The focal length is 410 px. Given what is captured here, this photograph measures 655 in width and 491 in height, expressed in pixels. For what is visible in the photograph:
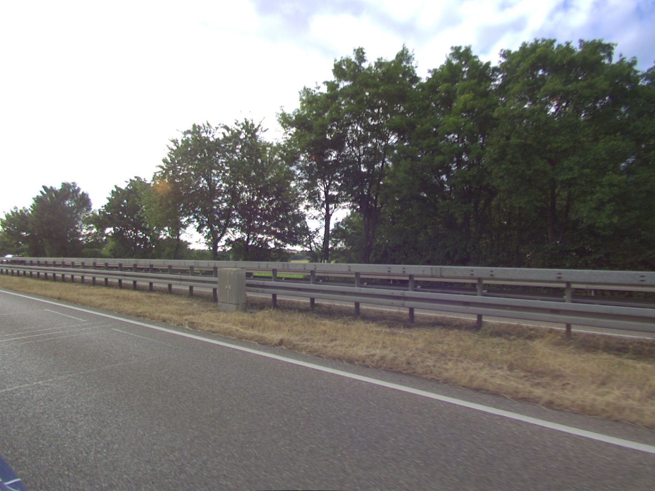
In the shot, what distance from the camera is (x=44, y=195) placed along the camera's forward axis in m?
52.5

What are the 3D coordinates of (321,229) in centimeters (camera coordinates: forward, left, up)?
(2896, 47, 113)

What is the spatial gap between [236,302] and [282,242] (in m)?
24.1

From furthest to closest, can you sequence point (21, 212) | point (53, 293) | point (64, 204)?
point (21, 212) → point (64, 204) → point (53, 293)

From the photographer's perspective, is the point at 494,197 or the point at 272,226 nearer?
the point at 494,197

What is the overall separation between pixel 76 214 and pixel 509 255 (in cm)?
5310

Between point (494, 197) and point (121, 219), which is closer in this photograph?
point (494, 197)

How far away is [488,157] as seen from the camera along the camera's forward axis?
16361mm

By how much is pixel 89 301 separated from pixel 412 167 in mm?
14150

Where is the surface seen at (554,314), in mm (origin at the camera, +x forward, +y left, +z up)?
(6408, -3413, -1020)

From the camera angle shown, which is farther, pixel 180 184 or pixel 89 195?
pixel 89 195

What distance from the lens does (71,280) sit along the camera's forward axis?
22.6 meters

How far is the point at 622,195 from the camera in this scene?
49.1ft

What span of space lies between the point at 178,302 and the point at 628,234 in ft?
56.9

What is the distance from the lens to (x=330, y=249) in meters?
26.2

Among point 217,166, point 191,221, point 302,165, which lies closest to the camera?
point 302,165

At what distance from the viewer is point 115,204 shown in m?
40.7

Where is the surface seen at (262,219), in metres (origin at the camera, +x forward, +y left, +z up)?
(30.64, 4.95, 1.89)

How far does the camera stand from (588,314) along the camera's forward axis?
615 centimetres

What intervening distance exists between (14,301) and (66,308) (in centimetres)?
332

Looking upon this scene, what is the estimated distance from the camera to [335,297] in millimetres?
8964

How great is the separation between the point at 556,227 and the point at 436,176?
5744mm

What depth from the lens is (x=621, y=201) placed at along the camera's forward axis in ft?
48.2
